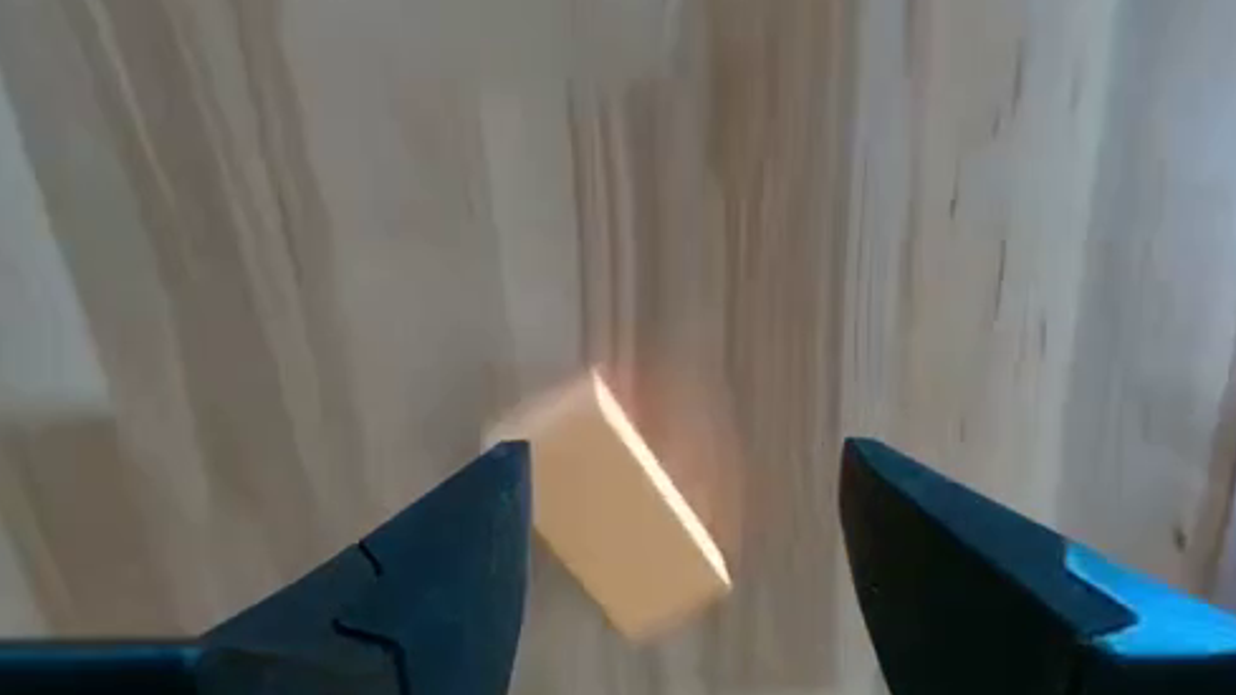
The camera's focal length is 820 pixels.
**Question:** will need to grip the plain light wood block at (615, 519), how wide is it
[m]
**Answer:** About 0.031 metres

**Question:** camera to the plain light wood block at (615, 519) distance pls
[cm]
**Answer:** About 18.7 centimetres

